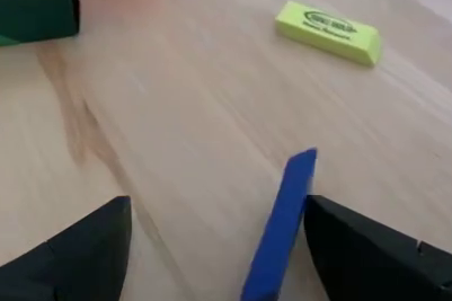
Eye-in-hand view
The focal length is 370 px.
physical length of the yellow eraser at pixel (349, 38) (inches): 2
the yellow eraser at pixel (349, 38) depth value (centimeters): 16
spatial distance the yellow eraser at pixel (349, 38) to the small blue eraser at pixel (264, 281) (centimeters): 12
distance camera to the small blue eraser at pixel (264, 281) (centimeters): 9
